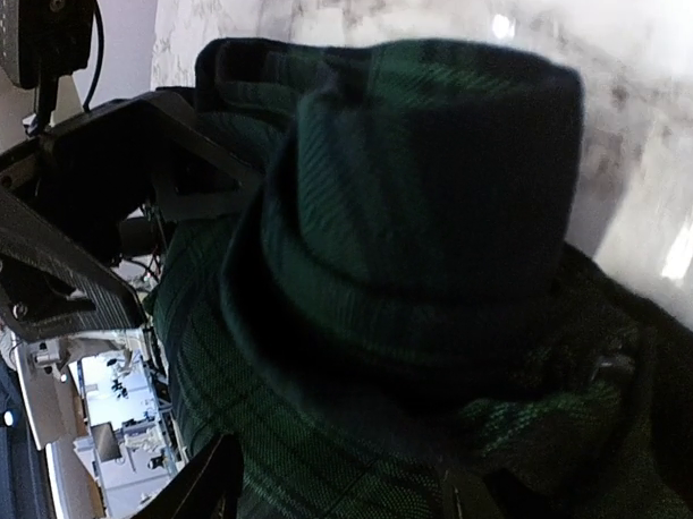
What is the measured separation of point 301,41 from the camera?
0.143 meters

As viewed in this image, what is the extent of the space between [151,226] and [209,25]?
34.2 cm

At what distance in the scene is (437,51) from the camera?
0.089 meters

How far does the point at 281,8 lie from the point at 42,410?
107.3 centimetres

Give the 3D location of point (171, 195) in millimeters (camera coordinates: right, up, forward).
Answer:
(-84, 31, 173)

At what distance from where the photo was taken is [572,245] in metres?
0.071

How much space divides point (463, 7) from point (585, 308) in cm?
7.6

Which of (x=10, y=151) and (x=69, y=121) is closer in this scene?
(x=10, y=151)

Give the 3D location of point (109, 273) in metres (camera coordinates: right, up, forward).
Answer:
(-0.068, -0.004, 0.098)

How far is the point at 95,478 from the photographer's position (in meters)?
2.680

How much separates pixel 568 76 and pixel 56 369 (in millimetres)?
1149

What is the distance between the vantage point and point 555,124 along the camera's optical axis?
0.218 ft

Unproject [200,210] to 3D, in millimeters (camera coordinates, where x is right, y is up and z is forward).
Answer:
(-67, 23, 170)

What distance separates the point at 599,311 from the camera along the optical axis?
6.5 centimetres

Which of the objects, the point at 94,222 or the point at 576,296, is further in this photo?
the point at 94,222

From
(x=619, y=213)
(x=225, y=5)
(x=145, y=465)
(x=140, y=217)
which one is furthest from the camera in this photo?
(x=145, y=465)

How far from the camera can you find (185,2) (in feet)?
1.009

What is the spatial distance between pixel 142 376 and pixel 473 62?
4.075 meters

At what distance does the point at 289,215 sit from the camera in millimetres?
97

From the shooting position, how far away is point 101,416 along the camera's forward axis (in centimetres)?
302.7

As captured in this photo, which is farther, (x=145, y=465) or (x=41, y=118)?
(x=145, y=465)

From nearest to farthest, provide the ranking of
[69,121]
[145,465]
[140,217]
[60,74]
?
[60,74], [69,121], [140,217], [145,465]

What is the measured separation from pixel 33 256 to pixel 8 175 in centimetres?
5.7
